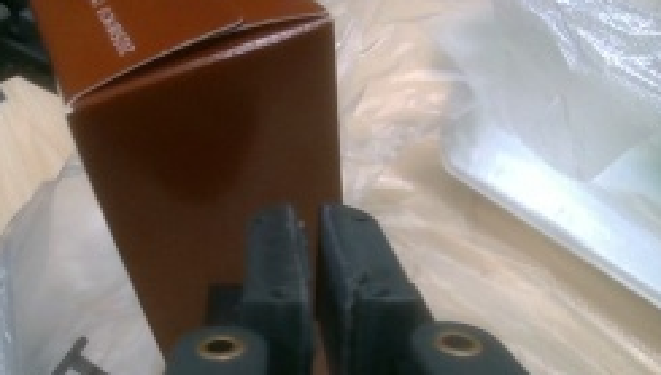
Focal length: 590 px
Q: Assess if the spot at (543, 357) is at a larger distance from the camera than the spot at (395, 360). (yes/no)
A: Yes
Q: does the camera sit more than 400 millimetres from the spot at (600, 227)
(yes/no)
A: No
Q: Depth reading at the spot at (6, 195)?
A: 377 millimetres
